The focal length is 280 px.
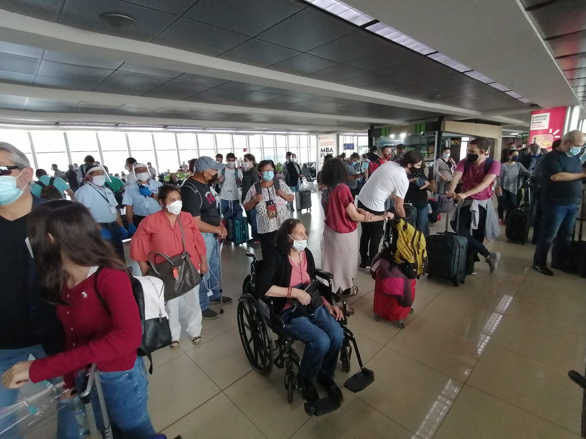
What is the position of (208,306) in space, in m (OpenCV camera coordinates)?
(-0.92, 0.94, 3.01)

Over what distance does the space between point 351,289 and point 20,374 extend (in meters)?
2.81

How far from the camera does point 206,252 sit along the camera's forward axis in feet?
8.95

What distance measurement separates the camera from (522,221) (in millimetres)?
4500

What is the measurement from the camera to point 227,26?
2912 millimetres

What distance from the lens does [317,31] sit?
3.12 meters

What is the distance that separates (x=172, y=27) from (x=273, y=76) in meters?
1.92

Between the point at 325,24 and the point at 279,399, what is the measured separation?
3.52 meters

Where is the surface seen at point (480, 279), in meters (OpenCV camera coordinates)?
(2.32, 0.75, 3.45)

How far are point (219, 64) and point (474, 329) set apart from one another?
14.3 ft

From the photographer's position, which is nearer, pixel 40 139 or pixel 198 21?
pixel 198 21

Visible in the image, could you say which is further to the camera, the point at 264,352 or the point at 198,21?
the point at 198,21

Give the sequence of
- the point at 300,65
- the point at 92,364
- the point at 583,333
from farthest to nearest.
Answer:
the point at 300,65, the point at 583,333, the point at 92,364

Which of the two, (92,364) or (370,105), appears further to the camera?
(370,105)

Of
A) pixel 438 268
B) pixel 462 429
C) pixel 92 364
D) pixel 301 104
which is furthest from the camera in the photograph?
pixel 301 104

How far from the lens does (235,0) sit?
2.44 m

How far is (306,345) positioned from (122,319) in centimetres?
111

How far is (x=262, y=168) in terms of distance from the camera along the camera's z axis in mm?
3355

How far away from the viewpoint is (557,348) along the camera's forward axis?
7.30 feet

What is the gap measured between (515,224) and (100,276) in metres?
5.63

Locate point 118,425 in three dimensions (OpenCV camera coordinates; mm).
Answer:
(-729, 865, 1163)

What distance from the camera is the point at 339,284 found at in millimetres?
2848

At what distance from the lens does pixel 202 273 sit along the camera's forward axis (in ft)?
7.97
